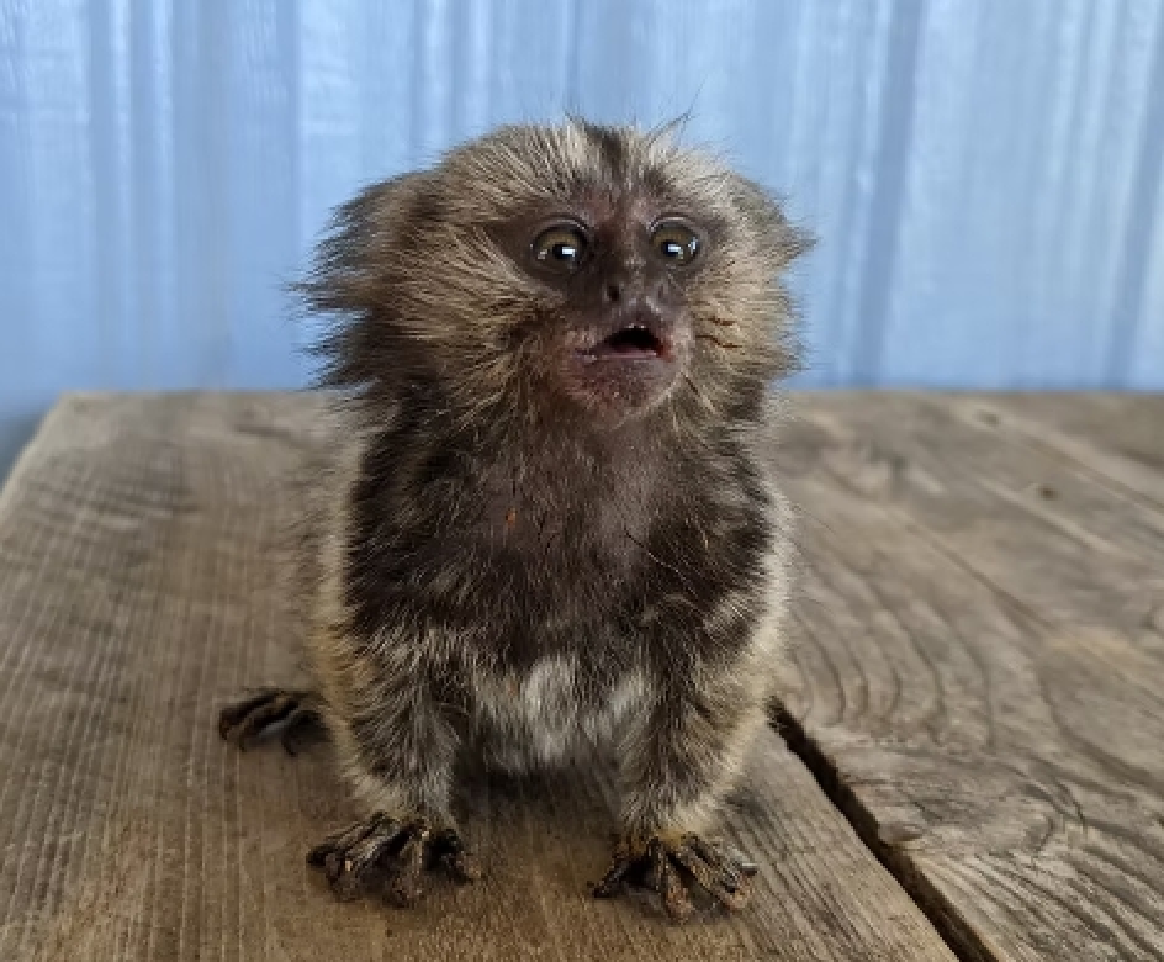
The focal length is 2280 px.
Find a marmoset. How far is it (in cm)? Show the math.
Position in the image: (546, 497)
Endpoints: (472, 874), (575, 119)
Size in pixels = sqrt((575 - 472)^2 + (874 - 119)^2) = 762 px
True size: about 8.0 cm
Distance = focal length * true size / size in pixels = 2280 * 8.0 / 762 = 23.9 cm
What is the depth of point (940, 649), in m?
0.311
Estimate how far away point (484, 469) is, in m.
0.236
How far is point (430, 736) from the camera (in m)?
0.247
